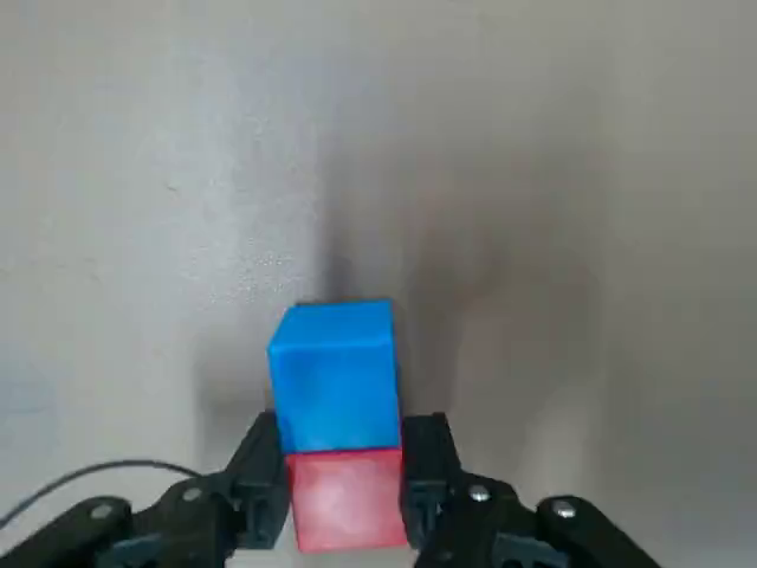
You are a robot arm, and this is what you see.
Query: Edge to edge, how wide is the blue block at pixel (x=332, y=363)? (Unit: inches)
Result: Roughly 1.3 inches.
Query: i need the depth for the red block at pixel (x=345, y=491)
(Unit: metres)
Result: Approximately 0.126 metres.
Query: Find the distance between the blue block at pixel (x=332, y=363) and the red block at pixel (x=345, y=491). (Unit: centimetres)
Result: Looks like 3.6 centimetres.
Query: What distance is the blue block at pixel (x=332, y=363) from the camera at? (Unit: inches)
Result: Around 4.9 inches.
